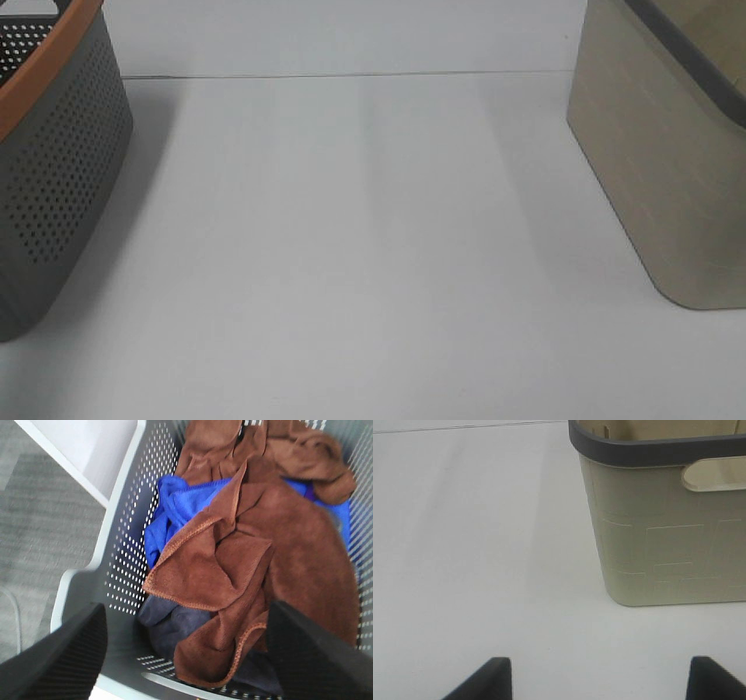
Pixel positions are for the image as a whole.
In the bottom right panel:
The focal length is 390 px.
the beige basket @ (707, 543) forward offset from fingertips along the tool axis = 0.216 m
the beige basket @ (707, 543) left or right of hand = right
